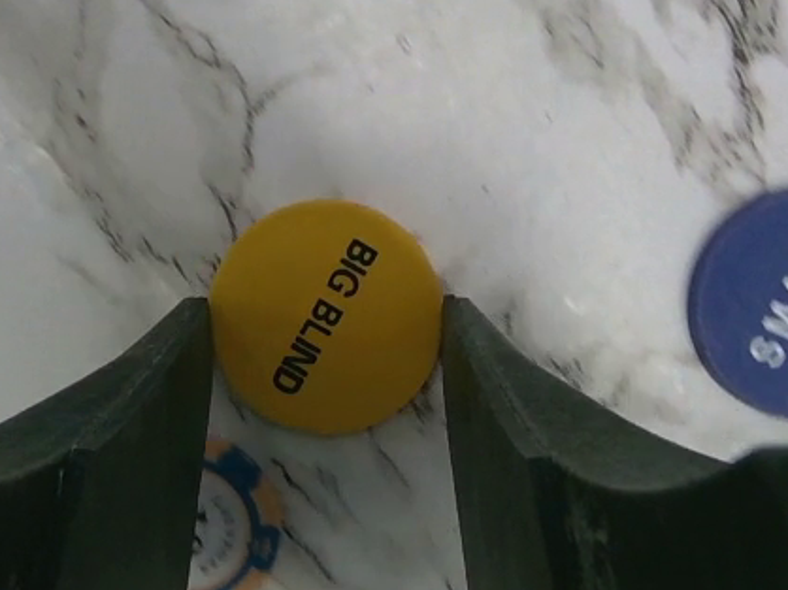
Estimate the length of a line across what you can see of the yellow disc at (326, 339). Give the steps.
Real size: about 4.6 cm
Edge pixels: (326, 200), (326, 432)
Apparent size = 432 - 200 = 232 px
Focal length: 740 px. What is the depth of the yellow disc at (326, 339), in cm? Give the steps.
Depth = focal length * real size / apparent size = 740 * 4.6 / 232 = 14.7 cm
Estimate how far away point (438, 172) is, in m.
0.151
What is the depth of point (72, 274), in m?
0.153
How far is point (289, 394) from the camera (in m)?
0.146
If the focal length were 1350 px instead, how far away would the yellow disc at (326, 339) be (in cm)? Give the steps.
Depth = focal length * real size / apparent size = 1350 * 4.6 / 232 = 26.8 cm
